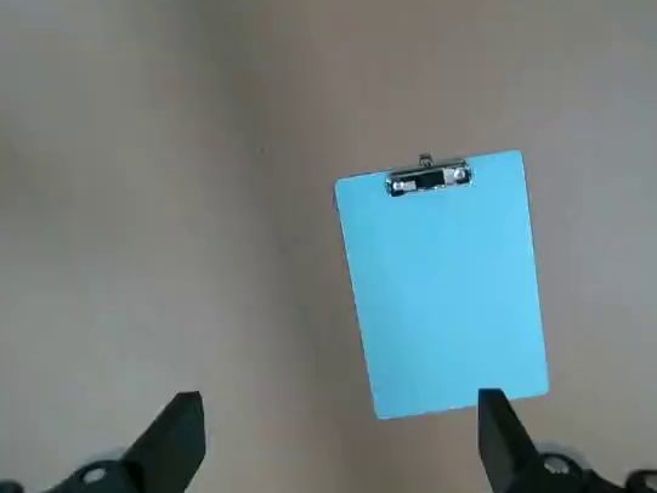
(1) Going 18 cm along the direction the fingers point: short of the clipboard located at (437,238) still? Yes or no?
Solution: Yes.
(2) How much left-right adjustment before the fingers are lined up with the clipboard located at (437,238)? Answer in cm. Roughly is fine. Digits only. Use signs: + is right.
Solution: 9
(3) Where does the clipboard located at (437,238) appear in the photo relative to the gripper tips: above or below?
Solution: Above.
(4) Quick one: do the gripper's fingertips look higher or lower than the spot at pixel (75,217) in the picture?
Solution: Lower.
